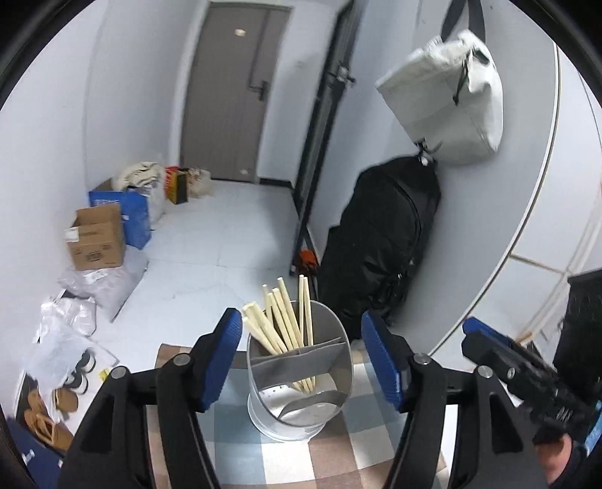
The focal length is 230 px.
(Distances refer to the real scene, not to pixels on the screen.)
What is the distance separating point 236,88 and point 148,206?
1482mm

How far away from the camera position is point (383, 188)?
434 mm

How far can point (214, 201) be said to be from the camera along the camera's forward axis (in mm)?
1780

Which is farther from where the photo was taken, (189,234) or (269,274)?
(189,234)

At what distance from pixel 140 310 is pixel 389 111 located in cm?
121.0

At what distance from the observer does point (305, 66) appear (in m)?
1.661

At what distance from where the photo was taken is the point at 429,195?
398 mm

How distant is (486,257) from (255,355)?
396 millimetres

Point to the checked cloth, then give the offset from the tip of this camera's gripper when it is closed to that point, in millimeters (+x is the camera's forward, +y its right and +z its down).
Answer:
(263, 451), offset (89, -48, 219)

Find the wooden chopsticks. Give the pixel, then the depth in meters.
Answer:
(286, 323), 0.228 meters

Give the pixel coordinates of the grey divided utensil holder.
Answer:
(301, 383)

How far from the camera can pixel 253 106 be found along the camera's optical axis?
73.50 inches

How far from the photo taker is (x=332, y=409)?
0.678 feet

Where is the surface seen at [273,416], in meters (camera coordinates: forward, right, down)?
(0.179, -0.025, 0.150)

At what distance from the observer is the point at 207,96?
1725 millimetres

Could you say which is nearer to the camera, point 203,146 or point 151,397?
point 151,397

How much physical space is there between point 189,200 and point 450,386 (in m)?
1.959

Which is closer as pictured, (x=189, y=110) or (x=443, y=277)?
(x=443, y=277)

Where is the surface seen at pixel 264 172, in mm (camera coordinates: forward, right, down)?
(2298, -373, -877)

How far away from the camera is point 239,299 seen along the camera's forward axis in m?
0.992
